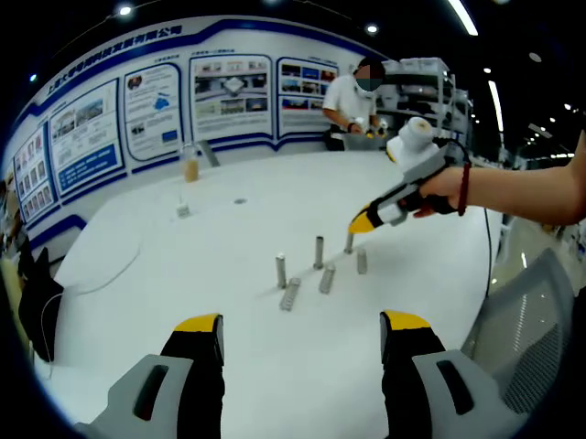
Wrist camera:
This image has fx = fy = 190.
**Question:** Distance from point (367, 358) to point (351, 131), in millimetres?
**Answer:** About 1523 millimetres

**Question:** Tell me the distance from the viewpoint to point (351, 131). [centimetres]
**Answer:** About 136.5 centimetres

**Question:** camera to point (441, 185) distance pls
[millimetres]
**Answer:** About 194 millimetres

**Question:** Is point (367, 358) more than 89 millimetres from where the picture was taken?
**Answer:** Yes

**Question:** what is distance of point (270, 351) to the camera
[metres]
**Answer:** About 0.188 metres

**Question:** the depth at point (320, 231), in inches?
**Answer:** About 16.1 inches

